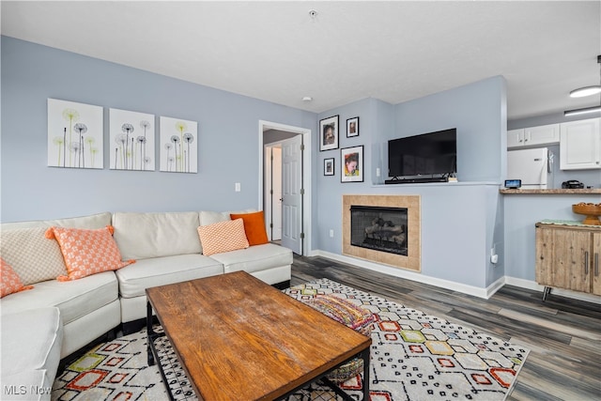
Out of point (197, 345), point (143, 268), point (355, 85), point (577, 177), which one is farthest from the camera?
point (577, 177)

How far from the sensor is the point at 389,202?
12.3ft

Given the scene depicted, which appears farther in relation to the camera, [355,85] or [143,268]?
[355,85]

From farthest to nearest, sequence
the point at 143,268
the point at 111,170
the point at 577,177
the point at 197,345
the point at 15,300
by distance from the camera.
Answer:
the point at 577,177 > the point at 111,170 > the point at 143,268 > the point at 15,300 > the point at 197,345

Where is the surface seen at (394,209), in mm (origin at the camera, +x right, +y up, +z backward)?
(1280, -127, -3717)

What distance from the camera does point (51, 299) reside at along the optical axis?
1663 mm

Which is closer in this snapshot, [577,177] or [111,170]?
[111,170]

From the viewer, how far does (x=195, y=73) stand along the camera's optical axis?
10.3 feet

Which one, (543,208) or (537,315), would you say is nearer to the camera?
(537,315)

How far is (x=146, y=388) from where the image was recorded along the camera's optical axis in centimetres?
155

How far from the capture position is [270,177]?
5.94 meters

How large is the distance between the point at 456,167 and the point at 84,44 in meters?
4.22

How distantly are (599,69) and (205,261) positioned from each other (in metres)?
4.69

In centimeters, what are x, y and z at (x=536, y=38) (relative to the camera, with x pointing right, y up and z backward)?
(208, 143, -241)

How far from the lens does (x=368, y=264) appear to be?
157 inches

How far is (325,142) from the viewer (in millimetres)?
4594

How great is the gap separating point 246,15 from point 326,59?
986 mm

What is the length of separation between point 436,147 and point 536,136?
275cm

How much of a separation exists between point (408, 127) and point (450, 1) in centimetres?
226

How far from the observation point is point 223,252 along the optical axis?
9.64ft

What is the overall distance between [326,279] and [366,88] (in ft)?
8.36

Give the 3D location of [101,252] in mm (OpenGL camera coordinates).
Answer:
(-1612, -419, -2225)

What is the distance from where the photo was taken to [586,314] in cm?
250
